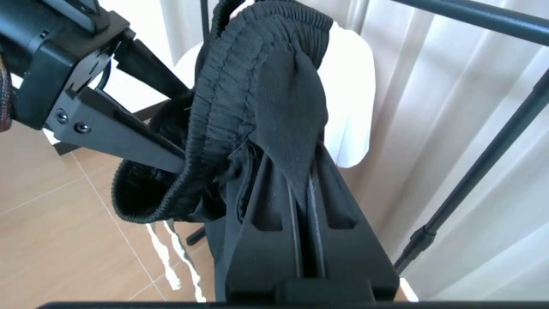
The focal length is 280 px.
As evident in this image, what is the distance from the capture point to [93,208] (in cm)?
138.0

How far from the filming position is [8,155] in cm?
159.1

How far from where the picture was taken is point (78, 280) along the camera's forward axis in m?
1.131

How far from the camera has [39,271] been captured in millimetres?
1143

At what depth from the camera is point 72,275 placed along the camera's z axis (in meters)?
1.140

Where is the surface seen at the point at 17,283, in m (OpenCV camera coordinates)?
(-1.047, 0.532, 1.104)

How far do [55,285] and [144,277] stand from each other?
352mm

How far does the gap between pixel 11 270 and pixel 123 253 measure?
0.441 meters

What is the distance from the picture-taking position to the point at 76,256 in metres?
1.200

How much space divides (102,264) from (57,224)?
0.353 metres

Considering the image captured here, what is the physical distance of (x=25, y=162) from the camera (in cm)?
156.4

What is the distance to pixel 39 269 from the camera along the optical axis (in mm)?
1149

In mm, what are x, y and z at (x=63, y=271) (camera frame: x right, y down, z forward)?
(-892, 503, 1150)

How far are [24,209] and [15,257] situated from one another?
27.6cm

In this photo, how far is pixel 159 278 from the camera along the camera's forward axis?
1.156m

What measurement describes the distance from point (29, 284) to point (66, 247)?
0.174 metres

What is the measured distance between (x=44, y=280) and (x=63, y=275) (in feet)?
0.230

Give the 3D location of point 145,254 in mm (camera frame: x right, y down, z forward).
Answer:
(-577, 455, 1227)
